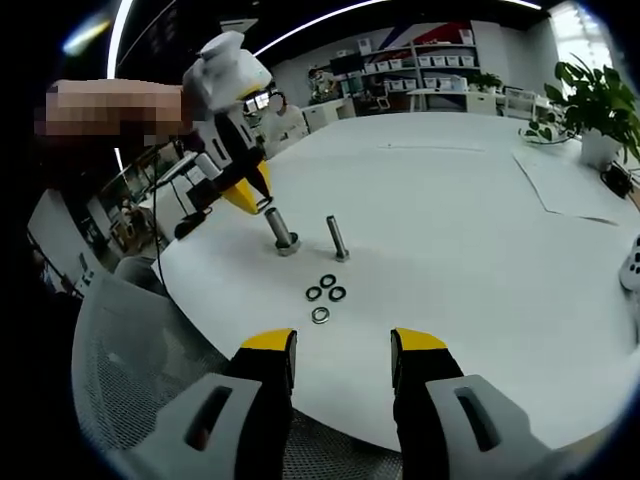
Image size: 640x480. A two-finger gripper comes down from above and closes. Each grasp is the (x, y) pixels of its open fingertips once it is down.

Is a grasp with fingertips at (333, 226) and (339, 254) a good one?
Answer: Yes

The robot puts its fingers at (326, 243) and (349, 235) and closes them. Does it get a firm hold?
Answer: Yes

